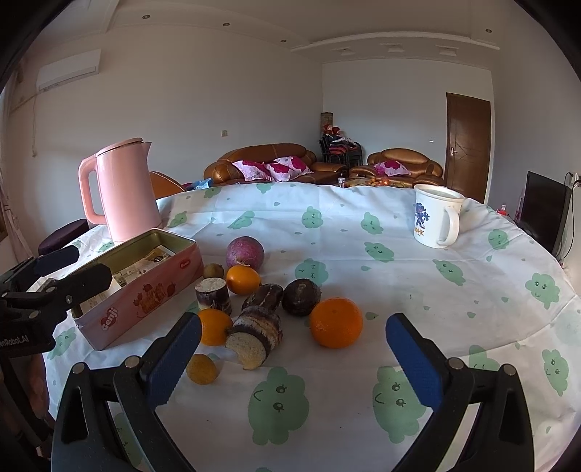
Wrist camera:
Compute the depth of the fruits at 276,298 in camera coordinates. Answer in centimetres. About 21 cm.
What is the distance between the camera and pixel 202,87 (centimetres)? About 215 cm.
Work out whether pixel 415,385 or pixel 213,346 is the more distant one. Pixel 213,346.
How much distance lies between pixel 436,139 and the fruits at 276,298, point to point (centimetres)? About 432 cm.
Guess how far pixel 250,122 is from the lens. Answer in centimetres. About 291 cm.
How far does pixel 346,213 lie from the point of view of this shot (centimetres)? About 45 cm.
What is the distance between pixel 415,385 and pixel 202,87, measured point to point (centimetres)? About 325 cm.
